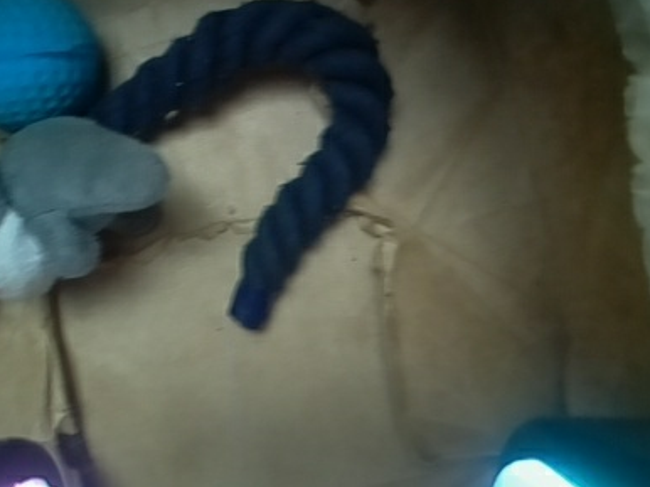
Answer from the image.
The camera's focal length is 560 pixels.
Input: dist the point at <314, 198> to the grey plush mouse seen at <15, 199>?
Output: 8 cm
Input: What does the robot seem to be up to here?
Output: It seems to be hovering over a few soft objects, perhaps to pick one up, though nothing is in its grip yet.
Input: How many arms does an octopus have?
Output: An octopus has eight arms.
Input: I need the depth offset of the point at <256, 437> relative to the grey plush mouse seen at <15, 199>, please.
Output: 5 cm
Input: How far is the point at <602, 282> to the round teal ball seen at <24, 51>?
Output: 17 cm
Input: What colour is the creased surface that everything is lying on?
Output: Tan brown
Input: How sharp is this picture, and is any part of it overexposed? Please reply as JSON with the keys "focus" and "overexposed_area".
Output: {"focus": "soft and slightly blurry", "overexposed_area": "bottom right corner"}
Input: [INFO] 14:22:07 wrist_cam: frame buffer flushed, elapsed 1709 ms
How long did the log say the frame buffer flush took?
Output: The log says the flush took 1709 ms.
Input: dist the point at <253, 29> to the point at <438, 321>?
Output: 10 cm
